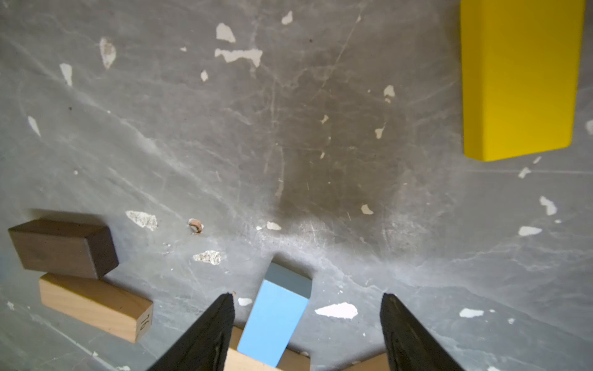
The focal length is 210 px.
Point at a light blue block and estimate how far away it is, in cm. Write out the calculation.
Pixel: (285, 290)
Edge pixels: (253, 306), (296, 325)
Size in pixels = √((296 − 253)² + (325 − 306)²) = 47 px
Actual size ≈ 2.8 cm
Distance = focal length × actual size ÷ size in pixels = 210 × 2.8 ÷ 47 = 12.5 cm
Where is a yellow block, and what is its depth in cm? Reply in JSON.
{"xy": [519, 36], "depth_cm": 7.6}
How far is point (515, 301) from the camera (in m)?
0.12
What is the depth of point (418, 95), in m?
0.10
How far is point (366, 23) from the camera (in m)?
0.09
